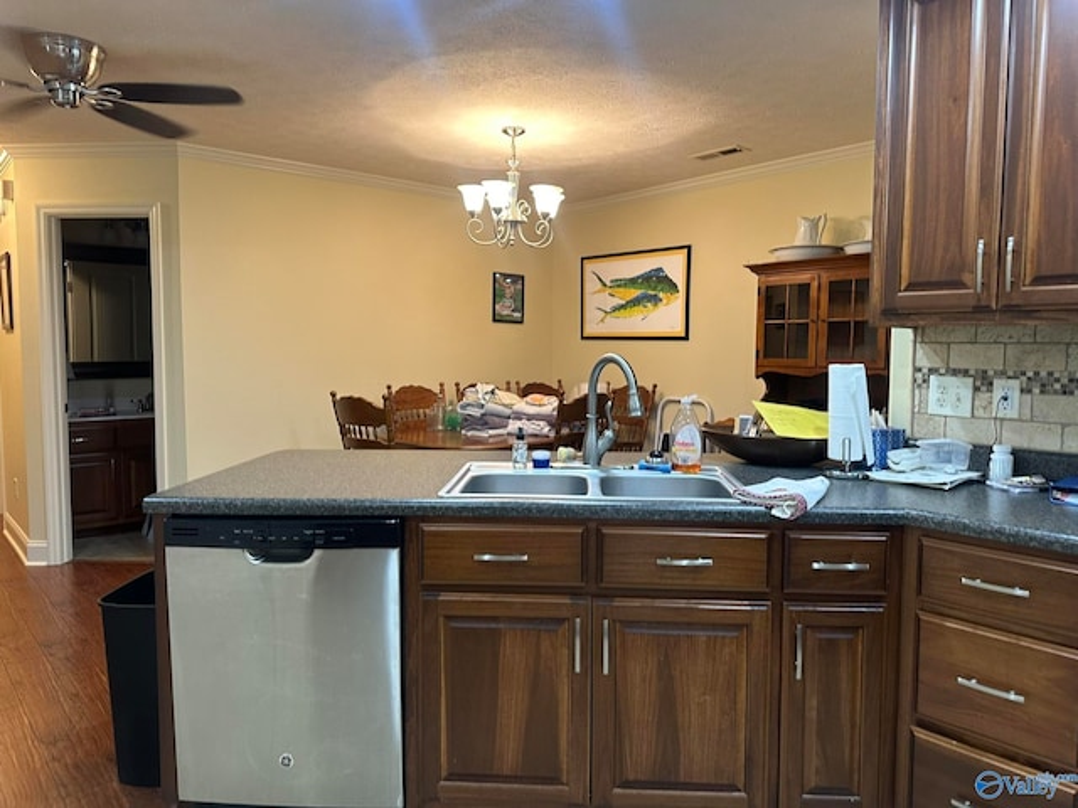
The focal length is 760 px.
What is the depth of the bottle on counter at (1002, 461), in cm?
209.2
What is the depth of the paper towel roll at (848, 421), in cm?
225.8
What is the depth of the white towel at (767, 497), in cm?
185.0
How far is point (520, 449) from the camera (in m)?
2.417
